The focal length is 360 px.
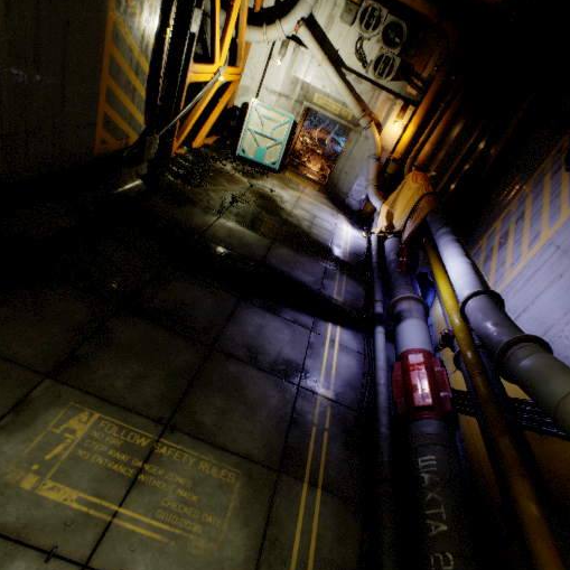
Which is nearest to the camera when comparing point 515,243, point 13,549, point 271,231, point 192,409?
point 13,549

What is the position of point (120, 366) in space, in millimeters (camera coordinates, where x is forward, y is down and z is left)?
(4785, 1087, 2152)

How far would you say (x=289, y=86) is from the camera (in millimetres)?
12905

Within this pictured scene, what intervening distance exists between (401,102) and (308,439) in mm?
11652

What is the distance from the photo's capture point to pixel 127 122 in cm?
768

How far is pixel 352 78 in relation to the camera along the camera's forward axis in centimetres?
1232

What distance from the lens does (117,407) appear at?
4.33 m

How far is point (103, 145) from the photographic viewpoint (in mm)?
7257

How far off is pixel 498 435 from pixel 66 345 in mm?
5355

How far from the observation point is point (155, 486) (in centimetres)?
379

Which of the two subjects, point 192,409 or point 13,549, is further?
point 192,409

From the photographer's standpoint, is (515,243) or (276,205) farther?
(276,205)

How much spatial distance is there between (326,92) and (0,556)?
13.7 m

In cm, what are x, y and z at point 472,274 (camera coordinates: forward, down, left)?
(584, -16, -313)

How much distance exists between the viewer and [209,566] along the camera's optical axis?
340 centimetres

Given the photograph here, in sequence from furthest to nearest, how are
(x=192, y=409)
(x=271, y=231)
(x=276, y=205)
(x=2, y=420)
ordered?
1. (x=276, y=205)
2. (x=271, y=231)
3. (x=192, y=409)
4. (x=2, y=420)

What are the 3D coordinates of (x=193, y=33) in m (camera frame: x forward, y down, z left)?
(8.75, -5.87, 2.12)

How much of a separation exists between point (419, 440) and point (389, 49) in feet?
38.4

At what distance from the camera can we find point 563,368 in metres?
3.40

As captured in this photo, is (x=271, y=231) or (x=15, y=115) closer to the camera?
(x=15, y=115)

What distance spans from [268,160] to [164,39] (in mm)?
6319

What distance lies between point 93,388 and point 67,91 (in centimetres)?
456

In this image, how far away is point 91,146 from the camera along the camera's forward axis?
6917mm
